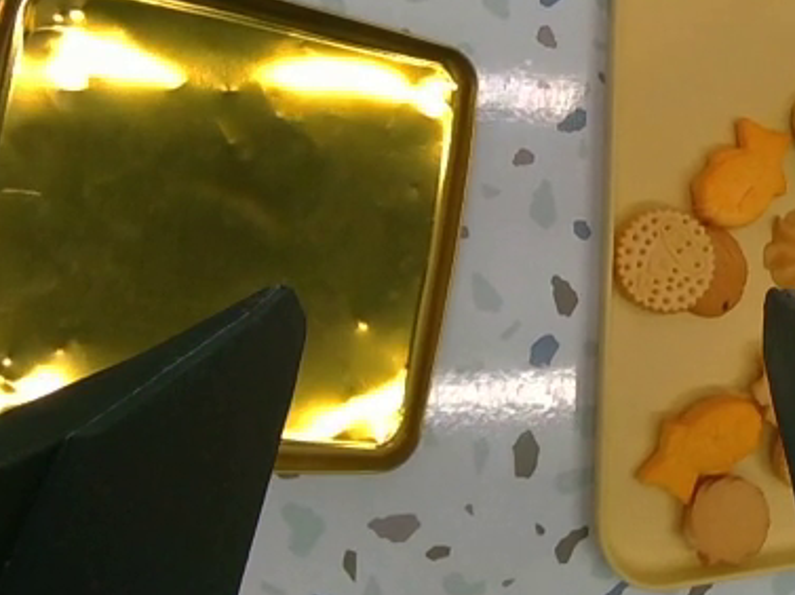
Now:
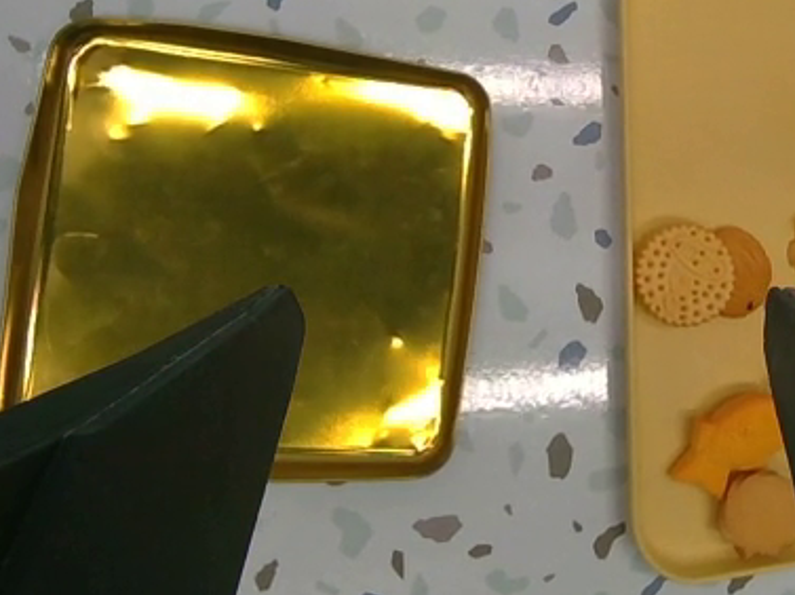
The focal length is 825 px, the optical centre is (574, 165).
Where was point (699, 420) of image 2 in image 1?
[669, 422]
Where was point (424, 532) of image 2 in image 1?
[380, 531]
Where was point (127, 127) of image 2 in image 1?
[82, 77]
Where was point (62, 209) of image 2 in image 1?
[1, 162]
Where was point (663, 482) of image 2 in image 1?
[630, 484]
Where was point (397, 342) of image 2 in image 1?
[363, 327]
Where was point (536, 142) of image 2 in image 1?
[520, 125]
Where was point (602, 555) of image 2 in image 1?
[563, 560]
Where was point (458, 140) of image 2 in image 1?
[441, 117]
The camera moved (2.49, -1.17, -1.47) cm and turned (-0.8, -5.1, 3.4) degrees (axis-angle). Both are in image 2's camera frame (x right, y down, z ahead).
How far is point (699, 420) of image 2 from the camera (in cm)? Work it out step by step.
Match in image 1: (669, 422)
Lens distortion: small
Corrected for the turn = (669, 422) rotated by (0.8, 5.1, -3.4) degrees = (759, 405)
Disparity in x = 759 - 699 = 60 px
Pixels from centre = 759 - 574 = 185 px
Depth = (focal length * move right - pixels from centre * move ahead) / disparity = (825 * 2.49 - 185 * (-1.47)) / 60 = (2054.25 - (-271.95)) / 60 = 2326.2 / 60 = 38.8 cm
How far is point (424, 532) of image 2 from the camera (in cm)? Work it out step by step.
Match in image 1: (380, 531)
Lens distortion: small
Corrected for the turn = (380, 531) rotated by (0.8, 5.1, -3.4) degrees = (478, 520)
Disparity in x = 478 - 424 = 54 px
Pixels from centre = 478 - 574 = -96 px
Depth = (focal length * move right - pixels from centre * move ahead) / disparity = (825 * 2.49 - (-96) * (-1.47)) / 54 = (2054.25 - 141.12) / 54 = 1913.13 / 54 = 35.4 cm
